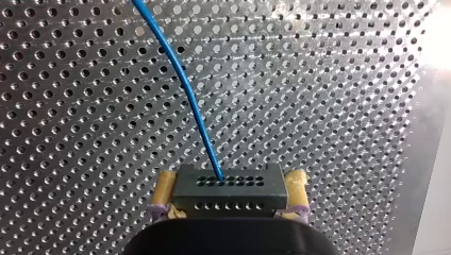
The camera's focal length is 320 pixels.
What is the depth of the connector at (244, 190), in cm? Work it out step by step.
True span ≈ 4.2 cm
Endpoints: (171, 192), (285, 190)
Apparent span = √((285 − 171)² + (192 − 190)²) = 114 px
Depth = focal length × true span / apparent span = 320 × 4.2 / 114 = 11.8 cm
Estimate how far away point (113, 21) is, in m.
0.322
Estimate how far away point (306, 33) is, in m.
0.361
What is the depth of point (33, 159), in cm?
35.9
